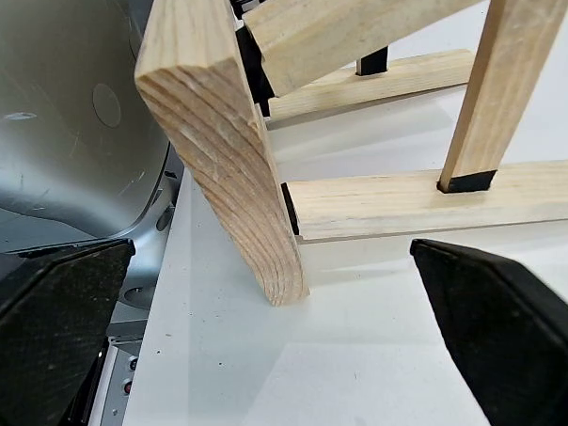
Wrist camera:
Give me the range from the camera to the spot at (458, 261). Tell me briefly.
About 0.075 meters from the camera.
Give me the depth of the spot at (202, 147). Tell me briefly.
Its depth is about 0.085 meters.
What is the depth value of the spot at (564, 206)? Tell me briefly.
It's 0.167 meters away.
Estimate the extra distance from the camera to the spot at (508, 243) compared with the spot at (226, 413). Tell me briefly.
0.040 meters, approximately.
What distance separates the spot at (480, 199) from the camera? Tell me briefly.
Close to 0.169 meters.
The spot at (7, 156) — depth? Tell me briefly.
About 0.113 meters from the camera.
